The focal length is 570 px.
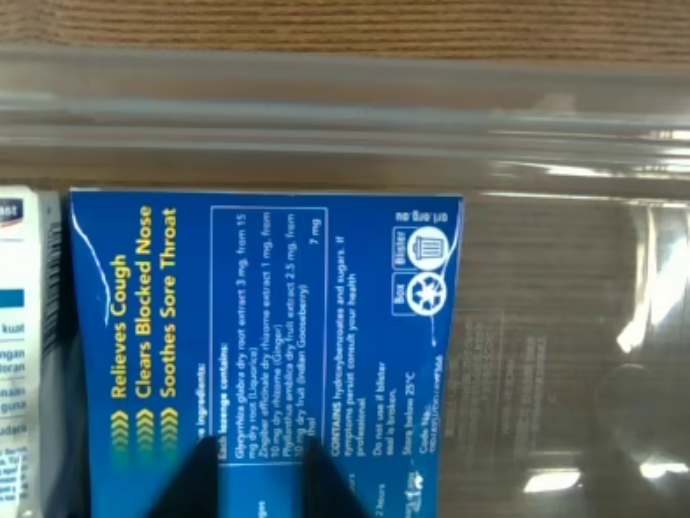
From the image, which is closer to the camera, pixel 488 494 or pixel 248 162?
pixel 248 162

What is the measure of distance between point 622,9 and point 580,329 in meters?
0.086

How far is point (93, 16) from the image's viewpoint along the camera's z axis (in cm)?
13.7

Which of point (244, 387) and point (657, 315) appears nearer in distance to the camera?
point (244, 387)

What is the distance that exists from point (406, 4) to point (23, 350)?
0.124 meters

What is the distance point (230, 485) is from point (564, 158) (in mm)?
120

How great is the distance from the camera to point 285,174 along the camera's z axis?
150 millimetres

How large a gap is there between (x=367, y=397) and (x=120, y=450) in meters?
0.052

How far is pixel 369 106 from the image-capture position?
152 millimetres

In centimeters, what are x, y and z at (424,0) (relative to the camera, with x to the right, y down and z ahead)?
(2.0, -6.7, 15.2)

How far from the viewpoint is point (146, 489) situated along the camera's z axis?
0.114m

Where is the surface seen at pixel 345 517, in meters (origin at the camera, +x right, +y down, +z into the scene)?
(0.000, 0.030, 0.067)

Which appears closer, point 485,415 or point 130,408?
point 130,408

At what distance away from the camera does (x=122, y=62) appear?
0.458ft

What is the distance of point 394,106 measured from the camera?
0.153 metres

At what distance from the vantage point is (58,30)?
0.136m

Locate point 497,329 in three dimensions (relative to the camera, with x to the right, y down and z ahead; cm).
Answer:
(4.2, 2.0, 16.6)

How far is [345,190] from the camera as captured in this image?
0.505 feet

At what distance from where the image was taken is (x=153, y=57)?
0.141 meters

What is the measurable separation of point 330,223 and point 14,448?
0.076 m

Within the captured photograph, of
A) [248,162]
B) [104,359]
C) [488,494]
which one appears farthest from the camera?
[488,494]

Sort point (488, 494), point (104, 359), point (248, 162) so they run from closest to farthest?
point (104, 359) → point (248, 162) → point (488, 494)

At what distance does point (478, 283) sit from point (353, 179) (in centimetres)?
4.5
